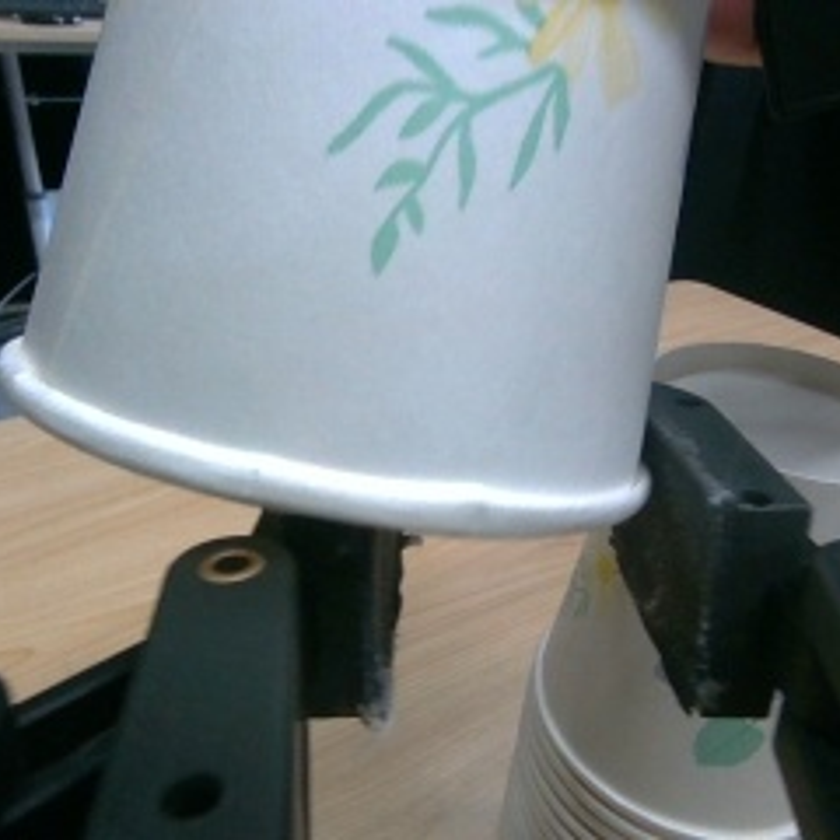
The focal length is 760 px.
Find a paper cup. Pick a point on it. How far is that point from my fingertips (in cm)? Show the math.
Where the fingertips would meet: pixel (506, 471), depth ≈ 11.4 cm
Paper cup: pixel (341, 334), depth ≈ 7.9 cm
Ahead = object depth − fingertip depth = 7.9 − 11.4 = -3.5 cm
Right of the fingertips ≈ -2.0 cm
Down from the fingertips ≈ -1.6 cm
Total distance = √(ahead² + right² + down²) = √((-3.5)² + (-2.0)² + (-1.6)²) = 4.3 cm
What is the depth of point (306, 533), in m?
0.08
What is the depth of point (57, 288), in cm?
8.6
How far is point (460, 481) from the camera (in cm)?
8.3
